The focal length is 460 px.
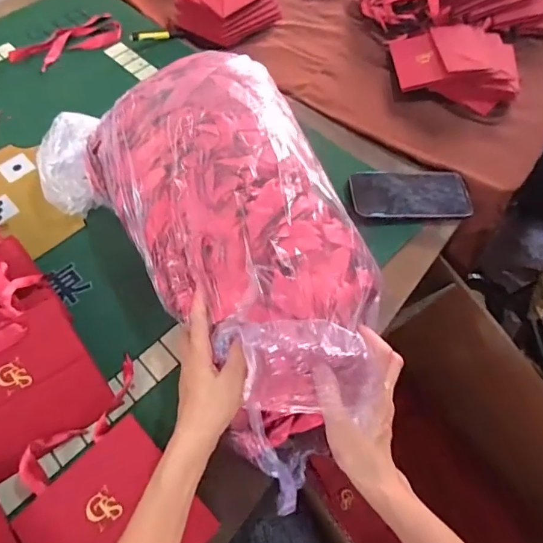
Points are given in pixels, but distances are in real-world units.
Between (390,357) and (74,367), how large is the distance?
0.326 metres

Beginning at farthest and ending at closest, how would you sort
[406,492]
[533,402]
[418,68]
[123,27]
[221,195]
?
[123,27], [418,68], [533,402], [221,195], [406,492]

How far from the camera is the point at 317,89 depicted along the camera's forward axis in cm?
73.5

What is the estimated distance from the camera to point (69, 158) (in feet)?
1.970

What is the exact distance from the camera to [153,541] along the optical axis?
353mm

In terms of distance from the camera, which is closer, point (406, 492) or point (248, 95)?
point (406, 492)

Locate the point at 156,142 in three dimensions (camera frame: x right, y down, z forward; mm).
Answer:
(-133, -148, 509)

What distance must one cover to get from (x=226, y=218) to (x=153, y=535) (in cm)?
28.0

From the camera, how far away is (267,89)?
0.569m

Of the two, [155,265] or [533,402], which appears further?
[533,402]

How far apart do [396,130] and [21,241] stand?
0.564 metres

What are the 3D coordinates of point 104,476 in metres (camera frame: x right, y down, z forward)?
(-0.164, 0.199, 0.459)

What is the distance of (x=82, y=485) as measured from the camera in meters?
0.459

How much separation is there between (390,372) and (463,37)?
24.21 inches

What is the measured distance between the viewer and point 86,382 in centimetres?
48.8

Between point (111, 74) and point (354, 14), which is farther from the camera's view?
point (354, 14)

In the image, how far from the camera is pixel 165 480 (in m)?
0.368

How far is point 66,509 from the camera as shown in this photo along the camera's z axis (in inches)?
17.78

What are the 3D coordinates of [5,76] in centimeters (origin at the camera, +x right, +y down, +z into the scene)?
(-45.1, -33.2, 73.4)

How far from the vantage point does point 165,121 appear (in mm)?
510

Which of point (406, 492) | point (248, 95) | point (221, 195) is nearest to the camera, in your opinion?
point (406, 492)

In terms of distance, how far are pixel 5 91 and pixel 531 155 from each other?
84.9 cm

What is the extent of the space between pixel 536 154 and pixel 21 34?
3.019 feet
